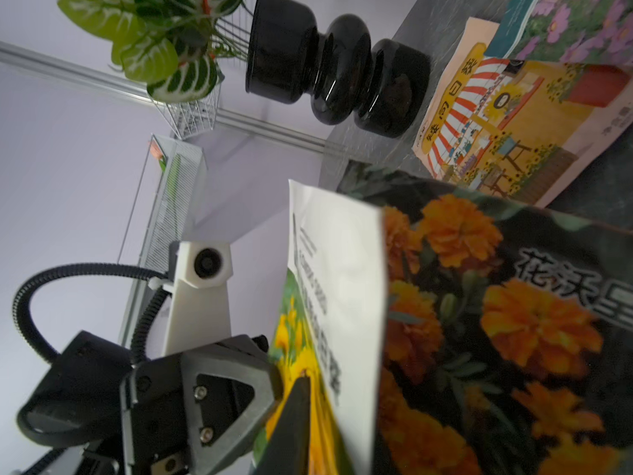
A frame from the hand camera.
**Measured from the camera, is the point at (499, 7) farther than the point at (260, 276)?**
no

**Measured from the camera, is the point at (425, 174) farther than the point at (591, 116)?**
yes

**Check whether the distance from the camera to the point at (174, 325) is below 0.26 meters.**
yes

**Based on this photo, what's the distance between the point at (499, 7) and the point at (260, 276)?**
about 0.677 meters

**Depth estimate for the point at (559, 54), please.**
about 0.152 meters

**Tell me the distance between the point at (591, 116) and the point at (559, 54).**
about 0.045 meters

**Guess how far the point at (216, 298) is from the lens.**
about 0.193 meters

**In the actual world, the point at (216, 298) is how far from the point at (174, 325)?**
about 0.028 meters

